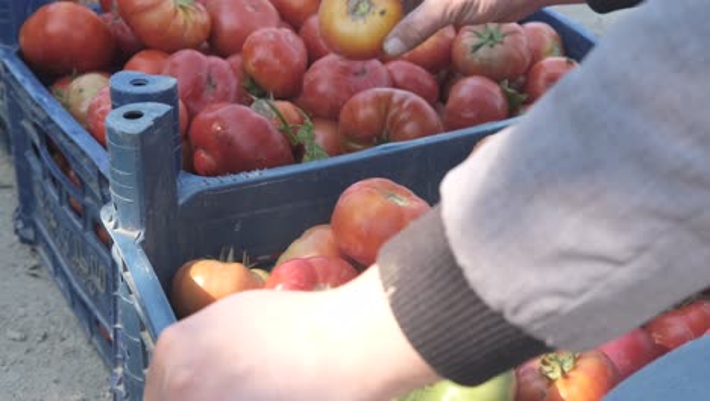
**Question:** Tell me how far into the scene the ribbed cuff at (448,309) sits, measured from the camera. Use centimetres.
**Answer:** 71.9 cm from the camera.

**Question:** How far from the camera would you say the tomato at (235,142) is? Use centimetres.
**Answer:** 124.6 cm from the camera.

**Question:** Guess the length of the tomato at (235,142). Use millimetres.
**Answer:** 89 mm end to end.

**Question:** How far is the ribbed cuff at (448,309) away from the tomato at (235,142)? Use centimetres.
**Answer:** Estimated: 55.7 cm.

